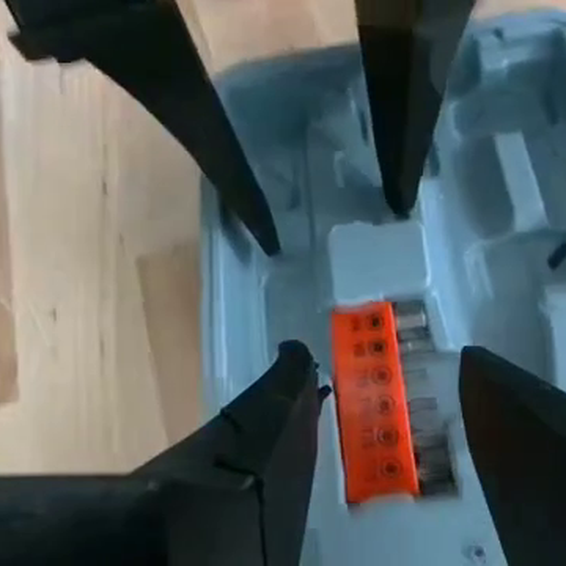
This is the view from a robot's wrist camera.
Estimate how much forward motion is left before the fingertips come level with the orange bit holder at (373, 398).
10 millimetres.
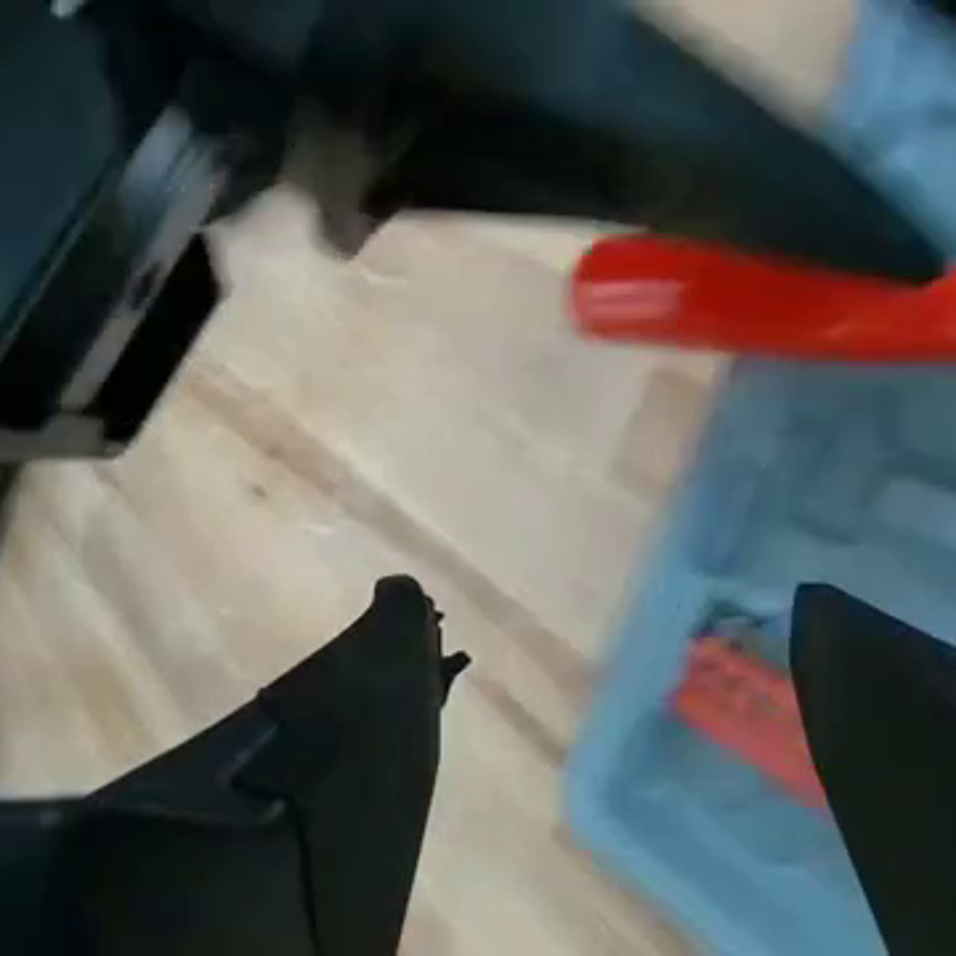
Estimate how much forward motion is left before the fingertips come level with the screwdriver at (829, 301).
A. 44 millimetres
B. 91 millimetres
A
